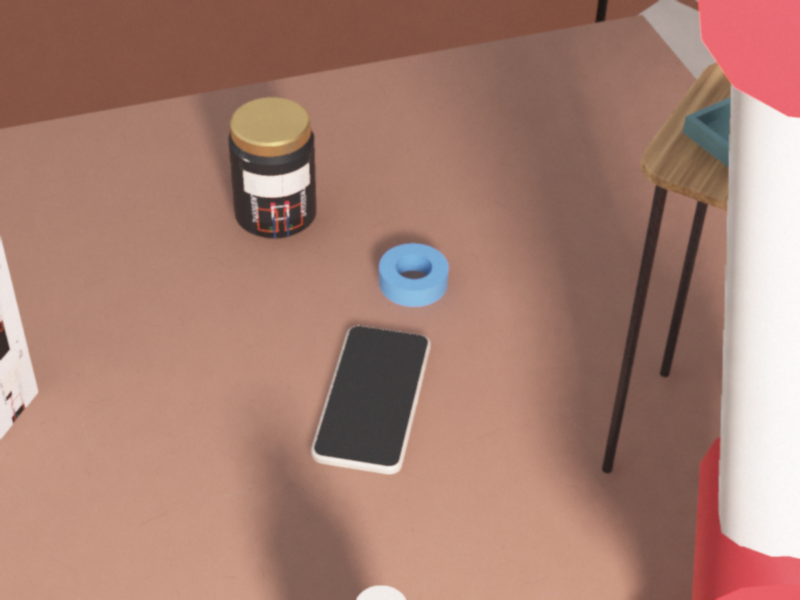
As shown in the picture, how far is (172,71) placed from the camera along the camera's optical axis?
2.50 metres

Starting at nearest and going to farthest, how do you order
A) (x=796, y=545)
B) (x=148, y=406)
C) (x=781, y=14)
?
(x=781, y=14) < (x=796, y=545) < (x=148, y=406)

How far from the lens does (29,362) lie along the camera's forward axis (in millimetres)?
1086

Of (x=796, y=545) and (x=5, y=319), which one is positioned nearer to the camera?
(x=796, y=545)

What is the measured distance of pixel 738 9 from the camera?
19.63 inches

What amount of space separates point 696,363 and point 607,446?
0.490 ft

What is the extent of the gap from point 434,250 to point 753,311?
60.0 centimetres

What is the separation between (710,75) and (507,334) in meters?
0.32

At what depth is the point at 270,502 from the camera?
3.409ft

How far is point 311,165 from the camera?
1.22 metres

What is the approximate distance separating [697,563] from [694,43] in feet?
3.89

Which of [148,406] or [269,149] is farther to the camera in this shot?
[269,149]

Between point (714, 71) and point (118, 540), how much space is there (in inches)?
21.15

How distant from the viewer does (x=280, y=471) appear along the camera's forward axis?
3.479 feet

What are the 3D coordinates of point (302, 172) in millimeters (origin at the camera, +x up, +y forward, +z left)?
(111, 1207, 85)

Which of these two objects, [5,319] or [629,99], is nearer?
[5,319]

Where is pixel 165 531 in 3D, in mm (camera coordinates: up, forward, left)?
(-170, 1018, 172)

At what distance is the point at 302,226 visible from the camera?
124.8 cm

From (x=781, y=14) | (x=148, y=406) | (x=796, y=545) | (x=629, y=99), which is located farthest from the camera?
(x=629, y=99)

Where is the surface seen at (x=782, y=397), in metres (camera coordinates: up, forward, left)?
(-0.046, 0.654, -0.180)

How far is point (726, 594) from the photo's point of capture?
0.74 meters

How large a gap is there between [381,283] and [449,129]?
242 mm

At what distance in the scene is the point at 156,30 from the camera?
8.516 feet
